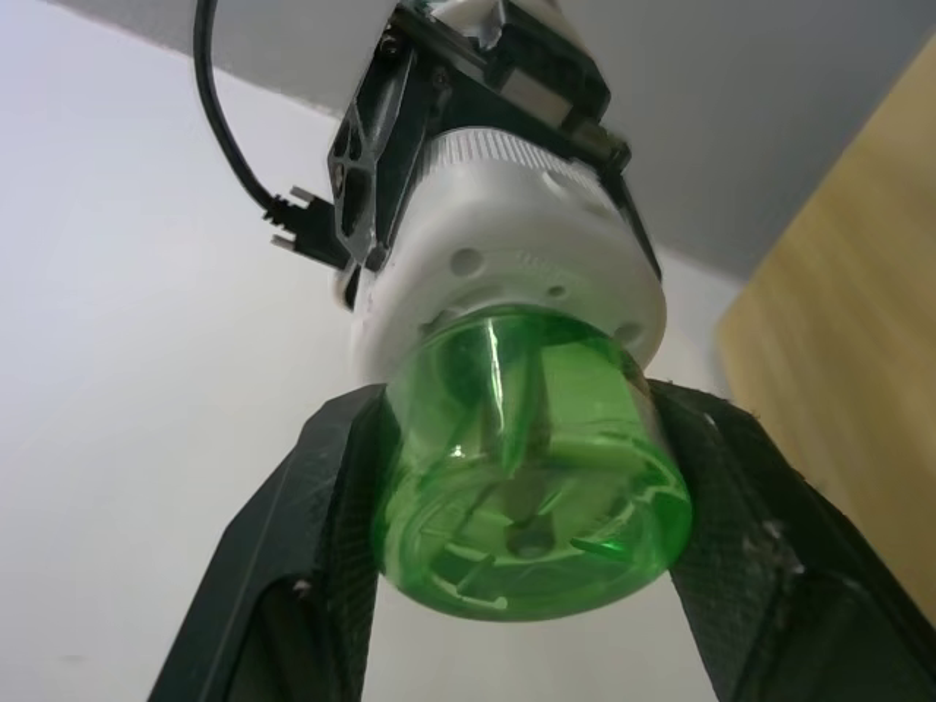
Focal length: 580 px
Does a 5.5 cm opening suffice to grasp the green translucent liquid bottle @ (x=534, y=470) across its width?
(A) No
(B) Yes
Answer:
(B) Yes
